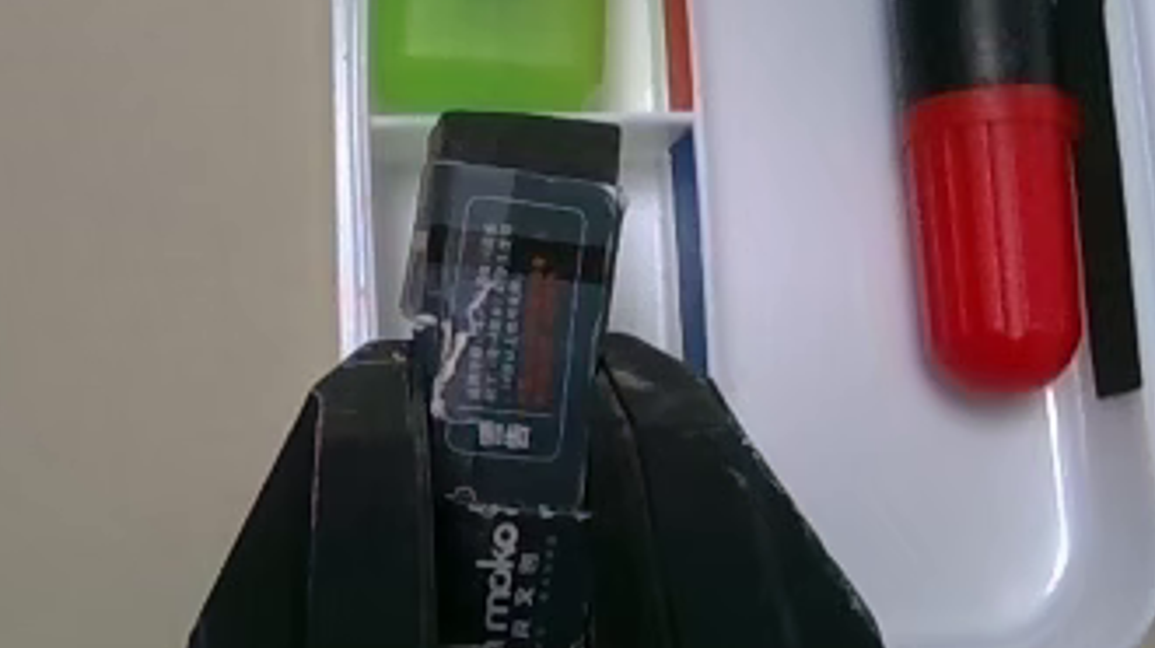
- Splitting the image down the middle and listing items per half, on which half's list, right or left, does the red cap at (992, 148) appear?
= right
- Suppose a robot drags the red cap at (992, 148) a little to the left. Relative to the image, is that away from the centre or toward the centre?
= toward the centre
